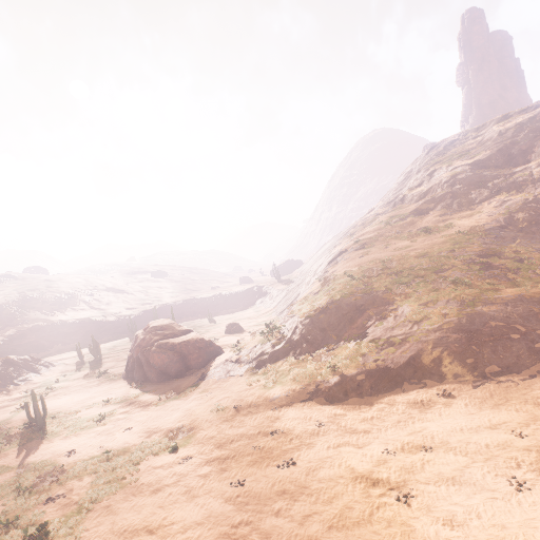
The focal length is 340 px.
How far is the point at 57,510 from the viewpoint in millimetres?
13883

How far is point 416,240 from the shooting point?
34578 mm

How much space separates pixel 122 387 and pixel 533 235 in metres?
40.1

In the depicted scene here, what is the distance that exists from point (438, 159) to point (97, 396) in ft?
193

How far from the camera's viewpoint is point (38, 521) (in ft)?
44.0

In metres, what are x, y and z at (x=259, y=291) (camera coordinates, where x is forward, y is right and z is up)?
(72.56, -2.14, -4.94)

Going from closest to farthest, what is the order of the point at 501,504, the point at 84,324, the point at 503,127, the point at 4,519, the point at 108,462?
the point at 501,504 < the point at 4,519 < the point at 108,462 < the point at 503,127 < the point at 84,324

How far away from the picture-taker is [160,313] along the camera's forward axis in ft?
247

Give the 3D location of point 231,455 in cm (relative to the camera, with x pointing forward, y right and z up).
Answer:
(1541, -182, -879)

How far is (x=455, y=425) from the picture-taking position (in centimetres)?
1434

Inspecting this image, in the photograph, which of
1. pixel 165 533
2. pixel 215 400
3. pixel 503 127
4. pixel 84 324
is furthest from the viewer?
pixel 84 324

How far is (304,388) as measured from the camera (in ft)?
64.9

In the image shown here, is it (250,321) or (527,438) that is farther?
(250,321)

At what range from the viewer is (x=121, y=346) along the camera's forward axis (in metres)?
55.4

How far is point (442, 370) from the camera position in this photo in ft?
59.4

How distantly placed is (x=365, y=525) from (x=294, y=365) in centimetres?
1265

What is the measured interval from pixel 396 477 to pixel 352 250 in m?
28.2

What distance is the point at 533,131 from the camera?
153ft

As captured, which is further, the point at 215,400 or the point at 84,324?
the point at 84,324

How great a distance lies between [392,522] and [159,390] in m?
22.0

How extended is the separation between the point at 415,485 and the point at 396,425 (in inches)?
162

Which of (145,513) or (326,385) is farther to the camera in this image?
(326,385)

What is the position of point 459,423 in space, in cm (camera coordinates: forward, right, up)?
(1443, 841, -686)
